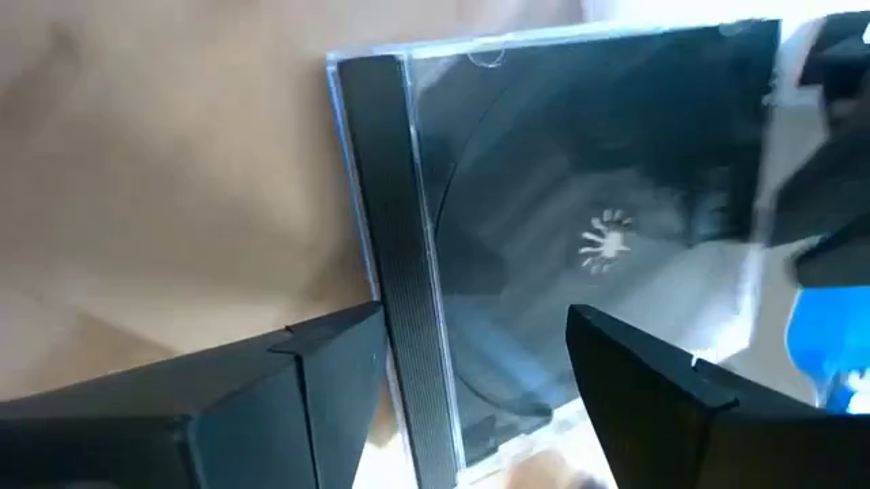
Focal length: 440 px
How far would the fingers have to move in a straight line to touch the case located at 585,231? ~0.062 meters
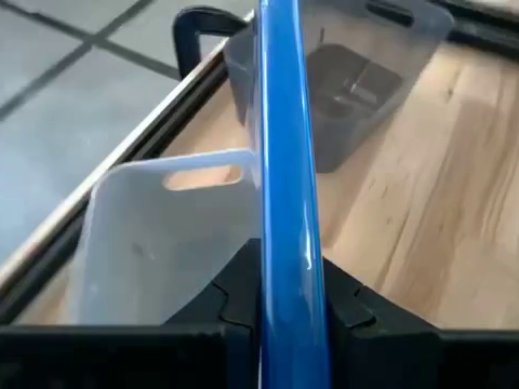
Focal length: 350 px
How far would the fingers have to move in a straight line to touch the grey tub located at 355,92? ~0.324 meters
